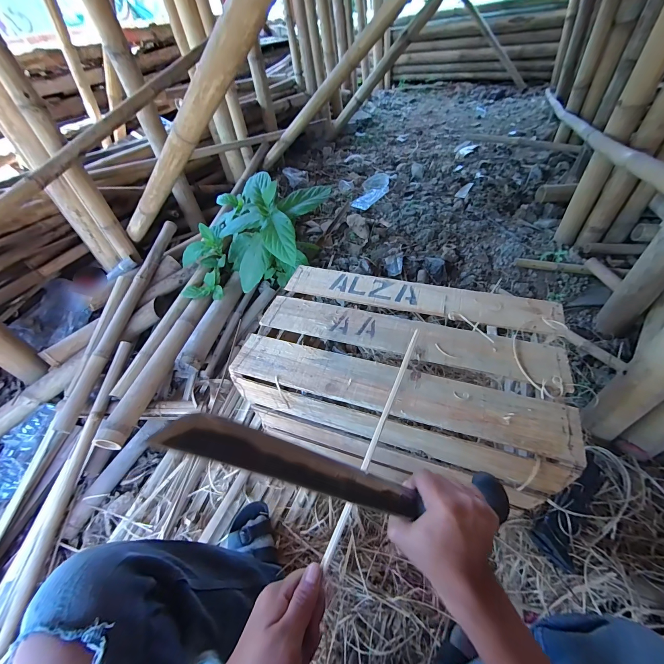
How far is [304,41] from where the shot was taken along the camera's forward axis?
6.510 ft

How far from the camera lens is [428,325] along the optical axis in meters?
0.598

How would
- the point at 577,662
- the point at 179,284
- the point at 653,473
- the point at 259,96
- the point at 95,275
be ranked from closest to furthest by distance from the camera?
1. the point at 577,662
2. the point at 653,473
3. the point at 179,284
4. the point at 95,275
5. the point at 259,96

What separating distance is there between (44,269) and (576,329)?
201.9 centimetres

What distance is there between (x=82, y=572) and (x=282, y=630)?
0.237m

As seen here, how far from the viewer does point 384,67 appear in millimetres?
1907

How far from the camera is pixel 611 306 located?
0.969m

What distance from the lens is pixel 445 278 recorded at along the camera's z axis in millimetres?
1274

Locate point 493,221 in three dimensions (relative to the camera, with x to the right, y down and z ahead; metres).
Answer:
(0.797, -0.544, 1.459)

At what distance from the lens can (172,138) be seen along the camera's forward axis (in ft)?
2.461

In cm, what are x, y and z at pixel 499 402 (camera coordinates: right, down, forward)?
(26.4, 11.2, 46.7)

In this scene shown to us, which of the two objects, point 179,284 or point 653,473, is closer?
point 653,473

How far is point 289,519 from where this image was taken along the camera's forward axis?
2.361 ft

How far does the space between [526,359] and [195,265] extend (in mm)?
1172

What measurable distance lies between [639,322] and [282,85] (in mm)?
2502

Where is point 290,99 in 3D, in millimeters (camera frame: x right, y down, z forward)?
(-288, -1623, 2070)

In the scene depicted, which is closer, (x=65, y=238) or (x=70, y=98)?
(x=65, y=238)

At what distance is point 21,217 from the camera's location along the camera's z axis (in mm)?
1078

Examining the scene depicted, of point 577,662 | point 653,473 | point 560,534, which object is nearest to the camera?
point 577,662

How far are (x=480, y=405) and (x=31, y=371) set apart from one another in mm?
1424

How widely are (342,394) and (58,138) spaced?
1.185 m

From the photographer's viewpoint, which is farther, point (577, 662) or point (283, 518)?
point (283, 518)

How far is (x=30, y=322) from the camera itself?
4.031 ft
